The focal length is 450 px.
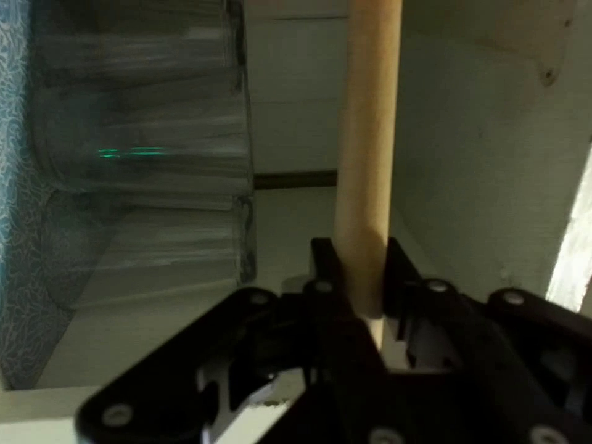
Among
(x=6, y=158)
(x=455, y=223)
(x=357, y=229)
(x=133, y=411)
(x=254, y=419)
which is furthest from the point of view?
(x=455, y=223)

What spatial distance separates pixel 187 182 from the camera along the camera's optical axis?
0.314 m

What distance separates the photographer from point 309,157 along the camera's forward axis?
512 mm

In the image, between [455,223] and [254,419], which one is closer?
[254,419]

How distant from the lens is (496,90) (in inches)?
10.59

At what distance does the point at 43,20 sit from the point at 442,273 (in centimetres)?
33.3

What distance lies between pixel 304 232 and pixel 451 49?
0.645 feet

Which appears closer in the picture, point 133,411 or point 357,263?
point 133,411

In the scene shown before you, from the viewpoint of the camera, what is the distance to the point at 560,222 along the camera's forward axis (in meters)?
0.223

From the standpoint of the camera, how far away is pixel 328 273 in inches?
5.48

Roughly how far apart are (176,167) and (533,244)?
22.2 cm

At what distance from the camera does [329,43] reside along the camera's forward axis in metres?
0.457

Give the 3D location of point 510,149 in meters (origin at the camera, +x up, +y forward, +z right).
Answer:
(0.040, 0.258, 0.118)

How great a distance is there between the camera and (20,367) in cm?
24.4

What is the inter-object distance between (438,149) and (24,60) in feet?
0.938

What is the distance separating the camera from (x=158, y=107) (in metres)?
0.305

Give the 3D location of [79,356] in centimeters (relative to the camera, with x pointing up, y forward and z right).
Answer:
(-8.5, 28.0, -13.7)

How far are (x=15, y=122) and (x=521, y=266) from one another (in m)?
0.296

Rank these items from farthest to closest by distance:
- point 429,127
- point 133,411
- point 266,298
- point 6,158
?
point 429,127
point 6,158
point 266,298
point 133,411

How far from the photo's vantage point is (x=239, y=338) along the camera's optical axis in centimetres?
10.6

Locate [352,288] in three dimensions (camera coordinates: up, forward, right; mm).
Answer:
(-23, 157, 19)

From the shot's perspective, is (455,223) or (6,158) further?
(455,223)

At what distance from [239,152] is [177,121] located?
0.156 feet
